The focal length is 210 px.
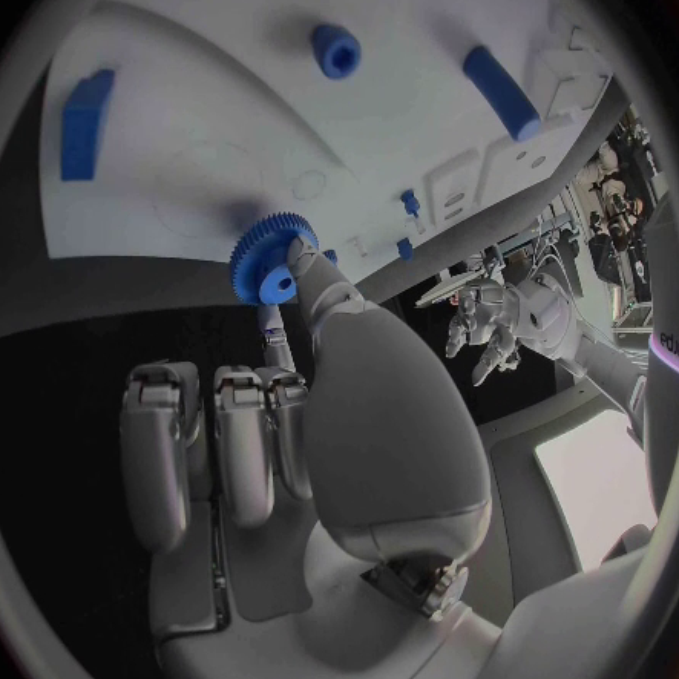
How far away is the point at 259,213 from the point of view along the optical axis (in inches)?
4.80

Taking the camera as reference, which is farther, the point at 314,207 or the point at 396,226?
the point at 396,226

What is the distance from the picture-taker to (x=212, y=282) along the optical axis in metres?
0.165

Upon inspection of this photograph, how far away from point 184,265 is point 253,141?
0.322 ft

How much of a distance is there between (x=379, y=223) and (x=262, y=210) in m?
0.125

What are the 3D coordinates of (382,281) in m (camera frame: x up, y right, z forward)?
(0.105, 0.097, 0.450)

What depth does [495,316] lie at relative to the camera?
10.57 inches

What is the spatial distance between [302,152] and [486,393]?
3.042m

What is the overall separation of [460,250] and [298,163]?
0.488 metres

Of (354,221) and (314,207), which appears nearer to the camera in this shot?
(314,207)

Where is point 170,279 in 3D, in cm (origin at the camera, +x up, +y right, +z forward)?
(4.0, -13.6, 12.9)

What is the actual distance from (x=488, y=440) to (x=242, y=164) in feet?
9.598

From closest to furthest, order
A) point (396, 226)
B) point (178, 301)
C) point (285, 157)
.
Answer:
point (285, 157) → point (178, 301) → point (396, 226)

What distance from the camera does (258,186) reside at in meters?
0.102

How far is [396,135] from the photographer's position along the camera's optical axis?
0.099 m

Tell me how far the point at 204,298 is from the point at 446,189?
25.3 cm

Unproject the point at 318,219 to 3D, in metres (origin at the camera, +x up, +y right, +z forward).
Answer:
(0.079, -0.017, 0.158)

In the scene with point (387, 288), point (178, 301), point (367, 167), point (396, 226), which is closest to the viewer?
point (367, 167)

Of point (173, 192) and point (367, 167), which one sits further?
point (367, 167)

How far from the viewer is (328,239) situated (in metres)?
0.192

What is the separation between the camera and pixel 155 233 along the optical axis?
8.5 cm

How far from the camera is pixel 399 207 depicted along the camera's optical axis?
18.6cm

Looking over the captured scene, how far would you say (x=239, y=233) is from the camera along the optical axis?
130mm
